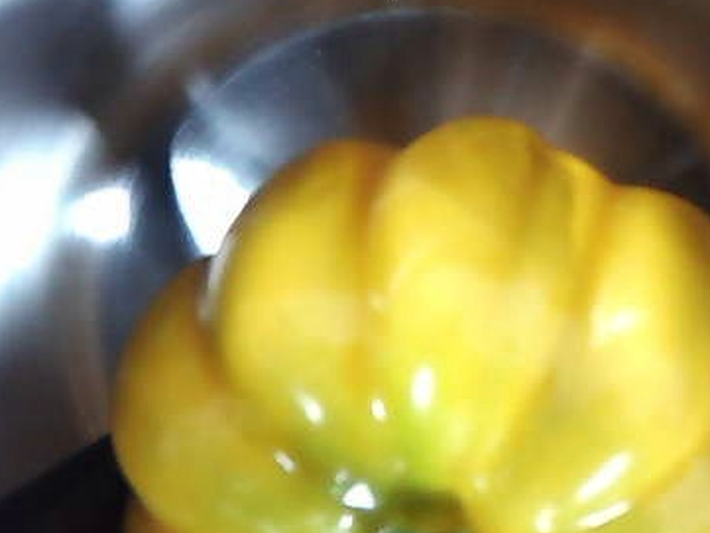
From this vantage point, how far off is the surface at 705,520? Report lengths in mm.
83
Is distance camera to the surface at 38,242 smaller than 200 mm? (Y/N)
Y
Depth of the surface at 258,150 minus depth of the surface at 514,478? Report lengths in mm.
80
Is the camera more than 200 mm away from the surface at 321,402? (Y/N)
N
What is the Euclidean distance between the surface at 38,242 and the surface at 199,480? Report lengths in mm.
87
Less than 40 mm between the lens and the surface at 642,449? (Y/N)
N
